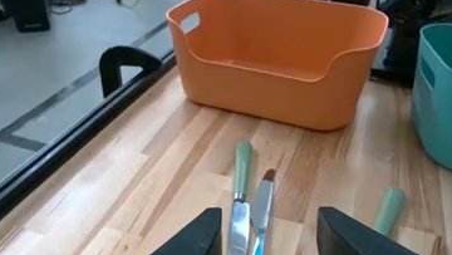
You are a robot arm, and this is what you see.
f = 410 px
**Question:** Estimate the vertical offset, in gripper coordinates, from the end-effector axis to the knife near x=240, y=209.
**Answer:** 5.3 inches down

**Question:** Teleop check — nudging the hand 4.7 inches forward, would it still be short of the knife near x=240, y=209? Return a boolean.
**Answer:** True

